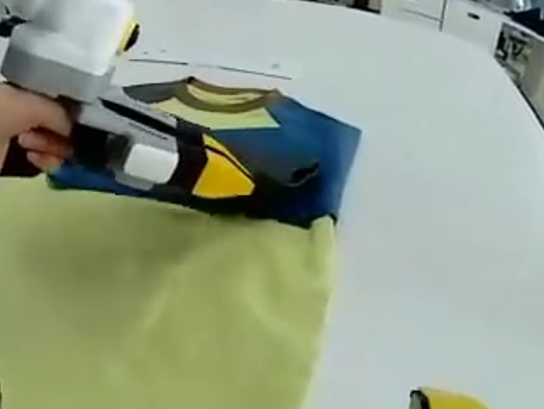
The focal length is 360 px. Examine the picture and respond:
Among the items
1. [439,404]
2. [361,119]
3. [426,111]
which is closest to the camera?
[439,404]

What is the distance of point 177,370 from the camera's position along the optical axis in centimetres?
18.9

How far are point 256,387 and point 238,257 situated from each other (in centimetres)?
9.7

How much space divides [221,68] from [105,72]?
365 millimetres

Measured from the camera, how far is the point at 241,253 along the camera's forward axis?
0.259 m

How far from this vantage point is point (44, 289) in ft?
0.711

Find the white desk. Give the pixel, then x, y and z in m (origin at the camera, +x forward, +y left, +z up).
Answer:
(456, 179), at (0.353, -0.203, 0.029)

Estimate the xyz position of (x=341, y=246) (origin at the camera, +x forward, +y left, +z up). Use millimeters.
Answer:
(271, -54, -32)

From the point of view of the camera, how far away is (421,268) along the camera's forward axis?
10.29 inches

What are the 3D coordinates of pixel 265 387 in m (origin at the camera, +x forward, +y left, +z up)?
(0.188, 0.000, -0.105)

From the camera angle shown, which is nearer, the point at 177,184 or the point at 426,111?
the point at 177,184

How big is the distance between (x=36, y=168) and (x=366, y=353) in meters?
0.244

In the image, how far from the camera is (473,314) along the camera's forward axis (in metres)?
0.233

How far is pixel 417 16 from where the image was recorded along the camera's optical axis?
1.868 meters

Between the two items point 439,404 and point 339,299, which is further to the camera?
point 339,299

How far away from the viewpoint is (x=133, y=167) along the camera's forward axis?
0.192 metres

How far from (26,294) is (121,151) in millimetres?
136

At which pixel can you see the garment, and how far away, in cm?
[151, 330], 20.7 cm

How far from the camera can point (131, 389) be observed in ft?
0.577
